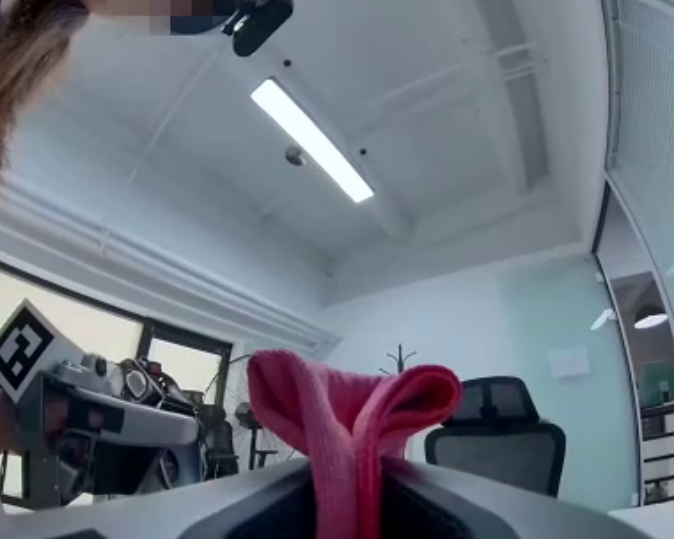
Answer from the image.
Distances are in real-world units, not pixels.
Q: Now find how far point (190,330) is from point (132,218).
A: ~119 centimeters
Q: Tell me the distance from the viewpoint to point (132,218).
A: Around 212 centimeters.
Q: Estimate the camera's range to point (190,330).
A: About 248 centimeters.
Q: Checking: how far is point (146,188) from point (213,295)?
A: Just about 123 centimeters.
